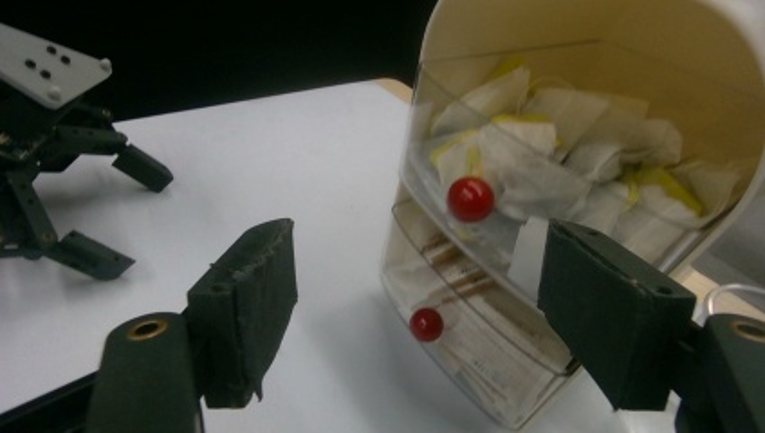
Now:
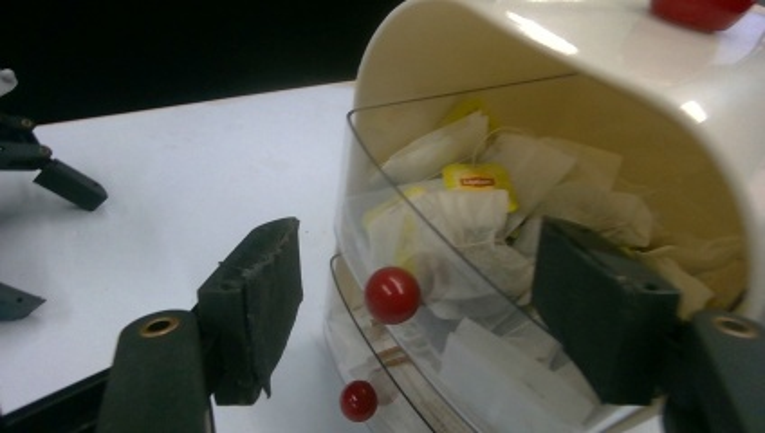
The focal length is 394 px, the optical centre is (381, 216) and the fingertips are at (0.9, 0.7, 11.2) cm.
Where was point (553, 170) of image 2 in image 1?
[589, 111]
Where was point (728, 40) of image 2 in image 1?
out of view
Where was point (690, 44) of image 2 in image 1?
out of view
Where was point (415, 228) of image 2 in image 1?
[479, 155]
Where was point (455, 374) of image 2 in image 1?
[524, 266]
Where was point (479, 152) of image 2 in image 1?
[521, 104]
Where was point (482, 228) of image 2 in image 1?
[536, 152]
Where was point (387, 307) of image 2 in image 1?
[469, 208]
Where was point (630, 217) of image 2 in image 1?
[662, 138]
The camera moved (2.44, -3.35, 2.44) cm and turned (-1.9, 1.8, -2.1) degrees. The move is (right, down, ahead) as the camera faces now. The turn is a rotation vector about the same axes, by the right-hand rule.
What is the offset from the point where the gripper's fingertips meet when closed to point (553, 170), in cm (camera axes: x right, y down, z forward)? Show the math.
In image 1: (589, 111)
Lens distortion: small
Corrected for the turn = (589, 111) rotated by (1.9, -1.8, 2.1) degrees = (579, 106)
Parallax in y = 106 - 170 = -64 px
Pixels from centre = 106 - 216 = -110 px
Depth = (focal length * move down - pixels from centre * move ahead) / parallax = (394 * (-3.35) - (-110) * 2.44) / (-64) = (-1319.9 - (-268.4)) / (-64) = -1051.5 / (-64) = 16.4 cm
Right of the camera = (x - centre x) * depth / focal length = (553 - 381) * 16.4 / 394 = 7.2 cm
Down from the camera = (y - centre y) * depth / focal length = (170 - 216) * 16.4 / 394 = -1.9 cm
Offset = (right, down, depth) - fingertips = (7.2, -1.9, 16.4) - (0.9, 0.7, 11.2) = (6.3, -2.6, 5.2) cm
Between the fingers? no
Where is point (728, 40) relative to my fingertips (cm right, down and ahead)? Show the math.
In image 1: out of view, so can't triangulate
Estimated depth: about 11.0 cm
Right of the camera = (x - centre x) * depth / focal length = (728 - 381) * 11.0 / 394 = 9.7 cm
Down from the camera = (y - centre y) * depth / focal length = (40 - 216) * 11.0 / 394 = -4.9 cm
Offset = (right, down, depth) - fingertips = (9.7, -4.9, 11.0) - (0.9, 0.7, 11.2) = (8.8, -5.6, -0.2) cm
Between the fingers? no
